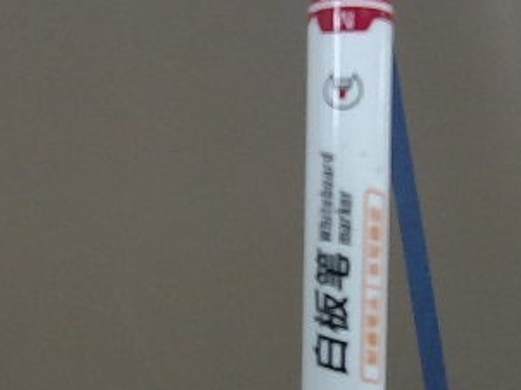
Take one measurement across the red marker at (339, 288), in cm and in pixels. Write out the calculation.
Physical size ≈ 1.2 cm
Edge pixels: (305, 288), (386, 289)
Apparent size = sqrt((386 - 305)^2 + (289 - 288)^2) = 81 px
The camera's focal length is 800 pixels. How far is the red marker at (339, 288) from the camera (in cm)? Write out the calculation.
Distance from the camera = focal length * physical size / apparent size = 800 * 1.2 / 81 = 11.9 cm
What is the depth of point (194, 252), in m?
0.33
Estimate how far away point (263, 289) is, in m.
0.33
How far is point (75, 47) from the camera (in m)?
0.33
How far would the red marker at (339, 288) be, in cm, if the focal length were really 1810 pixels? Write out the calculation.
Distance from the camera = focal length * physical size / apparent size = 1810 * 1.2 / 81 = 26.8 cm
